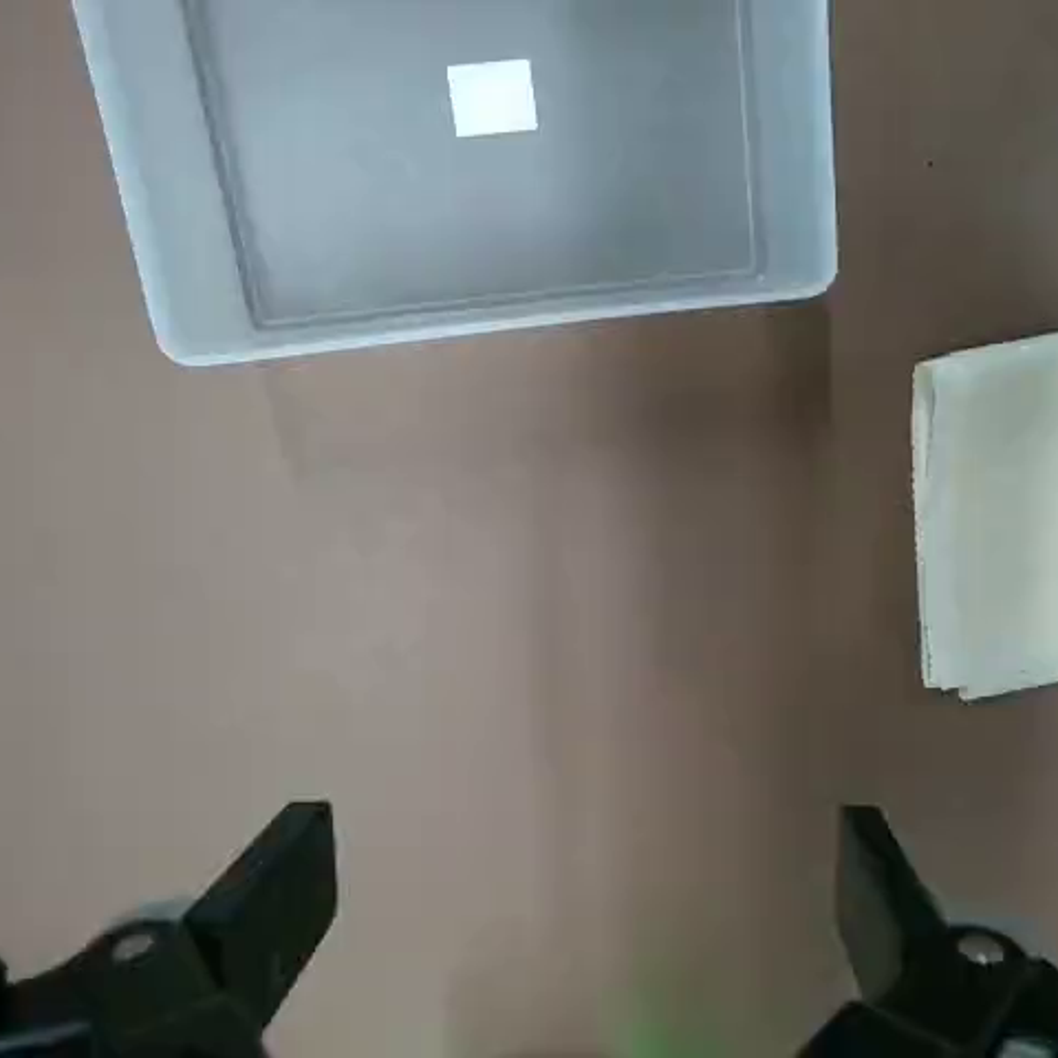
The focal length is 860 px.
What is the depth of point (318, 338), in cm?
41.9
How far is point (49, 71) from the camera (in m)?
0.45
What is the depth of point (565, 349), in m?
0.51
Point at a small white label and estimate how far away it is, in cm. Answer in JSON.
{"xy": [492, 93], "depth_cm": 47.1}
